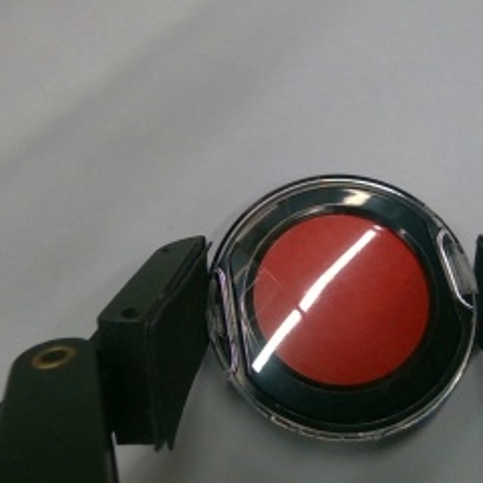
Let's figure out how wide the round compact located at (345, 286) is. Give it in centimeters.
5.1 centimeters
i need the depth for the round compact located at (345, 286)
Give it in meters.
0.086 meters
